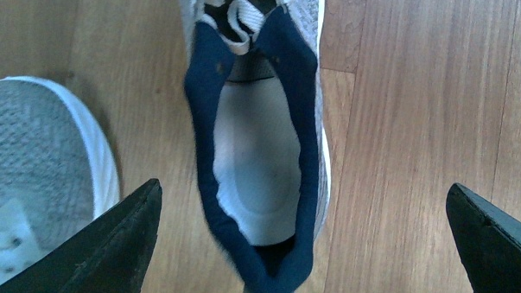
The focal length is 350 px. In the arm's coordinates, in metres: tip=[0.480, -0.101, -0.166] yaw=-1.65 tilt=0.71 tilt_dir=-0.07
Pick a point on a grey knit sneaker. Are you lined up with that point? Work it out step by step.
Grey knit sneaker: at (58, 173)
Where the gripper would land if lowered straight down: (295, 187)
Gap right in the picture ~ -0.140 m
Gap up in the picture ~ 0.004 m
Picture right, in the arm's axes = (cos(yaw), sin(yaw)) = (cos(-1.65), sin(-1.65)) = (-0.079, -0.997)
Picture up, in the arm's axes = (-sin(yaw), cos(yaw)) = (0.997, -0.079)
Move = gap right * picture right + gap up * picture up = -0.140 * (-0.079, -0.997) + 0.004 * (0.997, -0.079) = (0.015, 0.139) m
Target = tip + move = (0.480, -0.101) + (0.015, 0.139) = (0.495, 0.038) m
Length of the move = sqrt(0.015**2 + 0.139**2) = 0.140 m
Lined up (within 0.02 m)? 0.140 >= 0.02, so no
